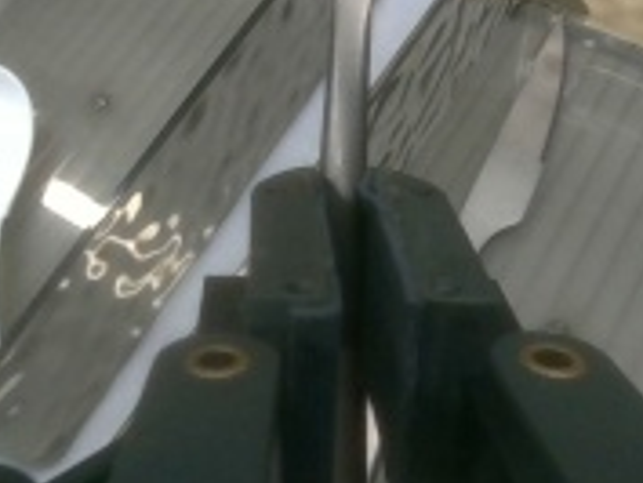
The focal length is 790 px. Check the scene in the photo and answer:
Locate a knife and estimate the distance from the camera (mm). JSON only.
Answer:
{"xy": [514, 143], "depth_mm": 305}

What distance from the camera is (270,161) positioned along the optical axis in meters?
0.304

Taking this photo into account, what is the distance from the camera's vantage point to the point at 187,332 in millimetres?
279

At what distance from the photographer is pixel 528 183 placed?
0.976 ft

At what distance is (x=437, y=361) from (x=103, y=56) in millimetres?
296

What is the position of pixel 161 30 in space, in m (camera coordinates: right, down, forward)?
(-0.070, -0.092, 0.335)

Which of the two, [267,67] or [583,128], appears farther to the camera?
[583,128]

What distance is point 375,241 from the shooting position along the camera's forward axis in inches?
3.19

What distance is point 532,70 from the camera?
318 mm

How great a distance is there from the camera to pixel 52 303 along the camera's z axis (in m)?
0.210

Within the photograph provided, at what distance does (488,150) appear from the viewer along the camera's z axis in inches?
11.98

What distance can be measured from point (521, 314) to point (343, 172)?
20.3 cm

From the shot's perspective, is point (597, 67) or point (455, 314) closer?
point (455, 314)

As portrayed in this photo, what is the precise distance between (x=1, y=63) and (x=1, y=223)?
0.287 ft

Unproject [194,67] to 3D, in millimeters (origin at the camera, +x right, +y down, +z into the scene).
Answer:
(-54, -74, 326)

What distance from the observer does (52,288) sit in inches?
8.19

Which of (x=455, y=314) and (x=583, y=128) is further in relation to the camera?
(x=583, y=128)

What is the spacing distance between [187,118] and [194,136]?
11 mm
